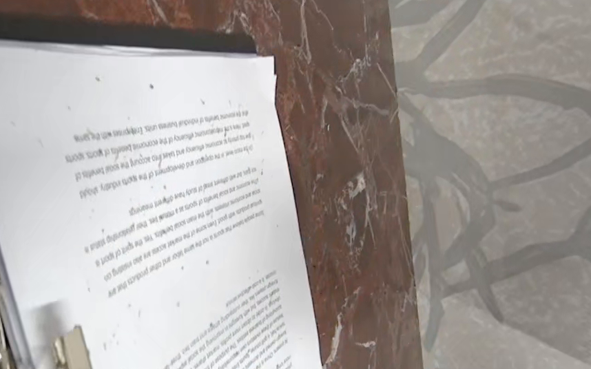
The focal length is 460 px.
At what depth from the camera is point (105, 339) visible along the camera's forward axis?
16.7 cm

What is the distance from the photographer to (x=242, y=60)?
0.290 meters

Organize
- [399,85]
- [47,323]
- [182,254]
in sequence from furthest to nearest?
[399,85] > [182,254] > [47,323]

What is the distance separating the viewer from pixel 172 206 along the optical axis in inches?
8.71

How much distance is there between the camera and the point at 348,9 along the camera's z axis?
0.498 m

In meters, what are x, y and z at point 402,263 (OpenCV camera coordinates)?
(0.125, 0.094, 0.602)

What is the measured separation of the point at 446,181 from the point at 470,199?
1.49 inches

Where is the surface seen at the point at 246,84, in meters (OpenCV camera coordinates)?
(-0.032, -0.057, 0.293)

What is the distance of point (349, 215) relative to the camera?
45.3 cm

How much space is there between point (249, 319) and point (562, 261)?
1.638 feet

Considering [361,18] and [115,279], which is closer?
[115,279]

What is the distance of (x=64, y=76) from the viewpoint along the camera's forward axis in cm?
17.2

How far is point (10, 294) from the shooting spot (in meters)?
0.137

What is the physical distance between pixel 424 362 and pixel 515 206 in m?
0.234

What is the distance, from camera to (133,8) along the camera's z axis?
21.6 centimetres

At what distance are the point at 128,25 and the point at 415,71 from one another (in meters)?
0.532

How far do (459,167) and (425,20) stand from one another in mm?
187

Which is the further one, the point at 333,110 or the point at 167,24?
the point at 333,110

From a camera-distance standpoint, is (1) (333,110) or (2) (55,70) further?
(1) (333,110)

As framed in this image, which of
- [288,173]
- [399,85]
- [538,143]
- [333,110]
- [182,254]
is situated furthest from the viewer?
[399,85]

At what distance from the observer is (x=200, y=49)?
0.863 feet

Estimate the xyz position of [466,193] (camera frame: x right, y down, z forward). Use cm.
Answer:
(21.6, 1.6, 66.9)
